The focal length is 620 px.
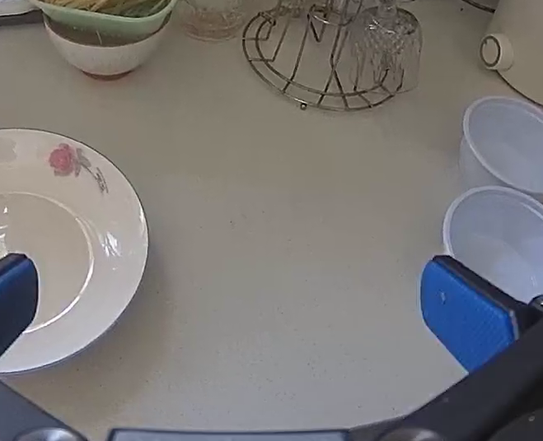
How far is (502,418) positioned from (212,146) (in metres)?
0.464

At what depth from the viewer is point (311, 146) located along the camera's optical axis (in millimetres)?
540

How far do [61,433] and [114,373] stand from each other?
34.3 cm

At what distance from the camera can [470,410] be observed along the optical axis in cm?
7.2

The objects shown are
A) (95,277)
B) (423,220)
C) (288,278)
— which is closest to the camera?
(95,277)

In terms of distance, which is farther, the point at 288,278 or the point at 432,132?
the point at 432,132

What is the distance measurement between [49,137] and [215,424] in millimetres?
247

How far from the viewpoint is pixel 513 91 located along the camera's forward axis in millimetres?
645

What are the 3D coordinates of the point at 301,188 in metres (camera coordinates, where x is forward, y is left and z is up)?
(0.511, -0.025, 0.026)

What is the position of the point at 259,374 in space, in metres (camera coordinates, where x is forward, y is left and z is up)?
(0.409, 0.007, -0.105)

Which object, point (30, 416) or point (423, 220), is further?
point (423, 220)

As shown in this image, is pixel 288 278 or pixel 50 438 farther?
pixel 288 278

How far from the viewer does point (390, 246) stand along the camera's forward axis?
0.491 metres

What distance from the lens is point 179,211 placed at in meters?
0.475

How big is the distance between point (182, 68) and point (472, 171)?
286 mm

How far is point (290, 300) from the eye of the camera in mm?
447

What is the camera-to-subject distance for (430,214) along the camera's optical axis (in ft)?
1.703

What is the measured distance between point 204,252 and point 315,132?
16.4cm

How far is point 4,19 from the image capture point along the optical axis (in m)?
0.562

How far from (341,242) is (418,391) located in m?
0.134

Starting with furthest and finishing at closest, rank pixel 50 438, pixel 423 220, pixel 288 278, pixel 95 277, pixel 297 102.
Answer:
pixel 297 102, pixel 423 220, pixel 288 278, pixel 95 277, pixel 50 438

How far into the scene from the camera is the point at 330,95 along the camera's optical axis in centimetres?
57.9

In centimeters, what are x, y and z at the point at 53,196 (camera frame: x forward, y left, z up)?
(45.2, 16.5, 1.6)
